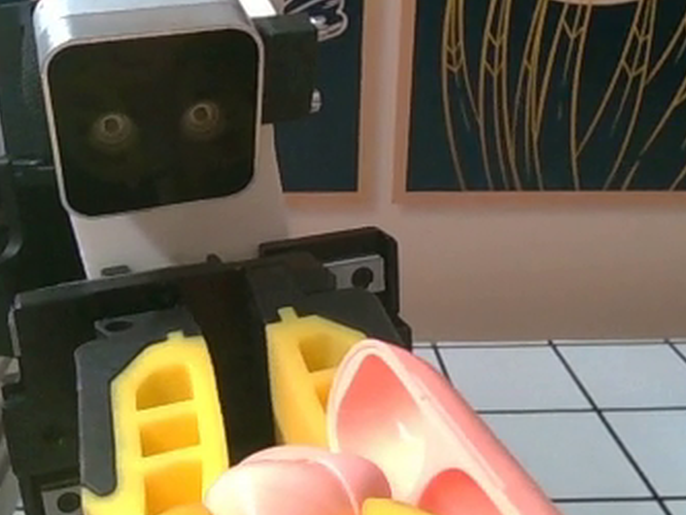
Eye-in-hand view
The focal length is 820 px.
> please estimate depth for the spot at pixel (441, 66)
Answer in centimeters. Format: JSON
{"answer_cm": 70}
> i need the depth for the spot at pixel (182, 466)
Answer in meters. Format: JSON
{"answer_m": 0.14}
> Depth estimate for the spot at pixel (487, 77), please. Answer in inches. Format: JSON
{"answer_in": 28}
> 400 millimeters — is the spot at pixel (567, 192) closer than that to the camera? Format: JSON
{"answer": false}
